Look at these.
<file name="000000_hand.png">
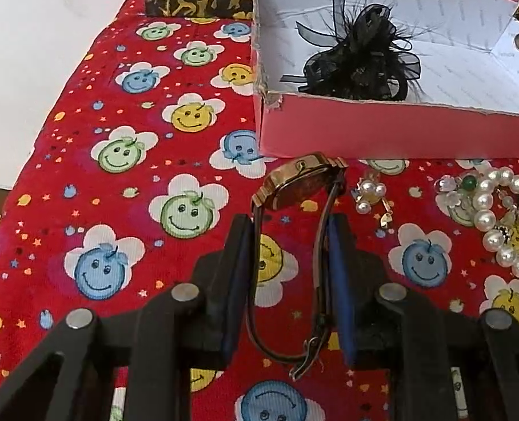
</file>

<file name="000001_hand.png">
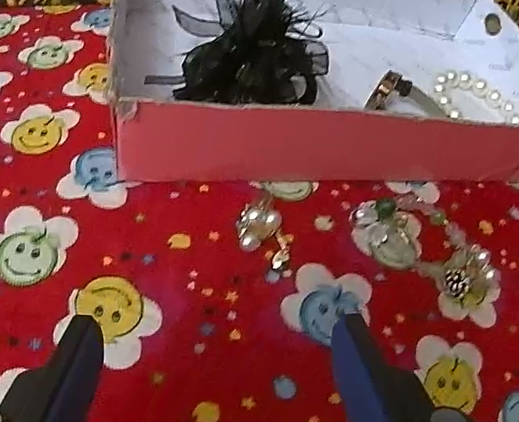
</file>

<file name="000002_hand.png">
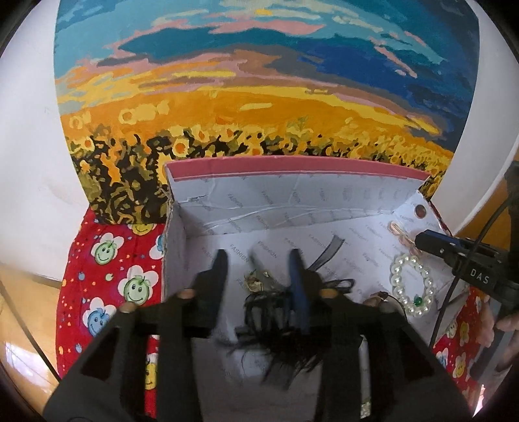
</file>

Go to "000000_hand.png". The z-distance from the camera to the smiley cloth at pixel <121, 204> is 18 cm.
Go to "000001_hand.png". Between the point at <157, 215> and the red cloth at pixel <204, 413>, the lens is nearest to the red cloth at pixel <204, 413>.
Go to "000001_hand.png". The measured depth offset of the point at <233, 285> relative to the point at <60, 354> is 10 cm.
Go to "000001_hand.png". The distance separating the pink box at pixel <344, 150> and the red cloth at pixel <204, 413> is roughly 13 cm.
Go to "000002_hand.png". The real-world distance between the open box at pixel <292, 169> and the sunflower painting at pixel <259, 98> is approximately 6 cm.
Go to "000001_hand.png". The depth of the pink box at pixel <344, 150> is 22 cm.
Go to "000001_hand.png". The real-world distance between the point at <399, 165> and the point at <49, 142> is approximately 17 cm.
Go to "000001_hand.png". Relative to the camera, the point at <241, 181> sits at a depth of 23 cm.
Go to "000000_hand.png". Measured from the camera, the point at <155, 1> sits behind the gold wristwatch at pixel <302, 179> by 16 cm.
